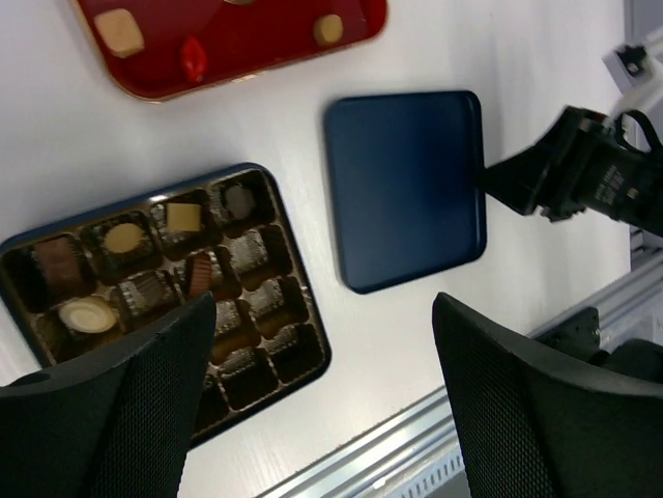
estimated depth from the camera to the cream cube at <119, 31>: 27.3 cm
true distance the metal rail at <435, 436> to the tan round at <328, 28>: 45.4 cm
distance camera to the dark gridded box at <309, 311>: 32.7 cm
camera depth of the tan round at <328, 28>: 33.5 cm
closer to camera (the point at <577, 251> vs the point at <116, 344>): the point at <116, 344>
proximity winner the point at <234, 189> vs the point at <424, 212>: the point at <234, 189>
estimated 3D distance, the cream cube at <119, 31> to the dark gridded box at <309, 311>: 24.0 cm
